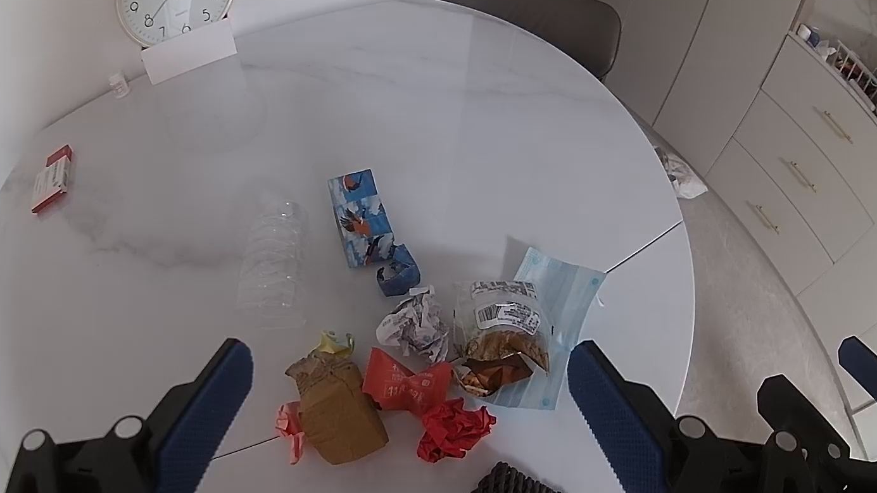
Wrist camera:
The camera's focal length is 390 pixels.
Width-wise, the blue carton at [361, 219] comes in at 4.9 centimeters.
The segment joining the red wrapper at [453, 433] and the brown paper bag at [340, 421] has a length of 8.5 centimeters.
